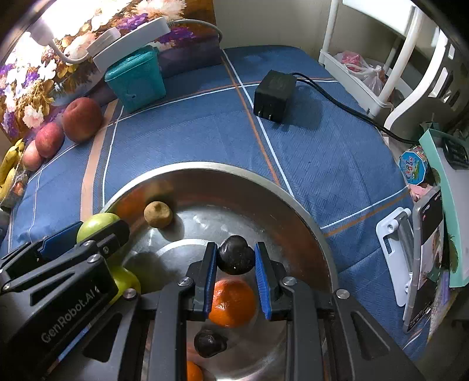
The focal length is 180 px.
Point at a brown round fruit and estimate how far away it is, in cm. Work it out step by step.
Location: (157, 213)
Endpoints: (149, 203), (166, 226)
Size in the image = sqrt((166 - 149)^2 + (226 - 203)^2) = 29 px
True size ≈ 2.5 cm
Depth = focal length * true size / size in the image = 180 * 2.5 / 29 = 15.5 cm
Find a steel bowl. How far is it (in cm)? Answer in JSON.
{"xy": [215, 201], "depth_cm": 16.5}
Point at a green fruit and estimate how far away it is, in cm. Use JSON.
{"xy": [98, 221], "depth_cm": 11.1}
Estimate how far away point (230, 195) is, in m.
0.158
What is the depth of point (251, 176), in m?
0.143
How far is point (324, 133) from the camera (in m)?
0.196
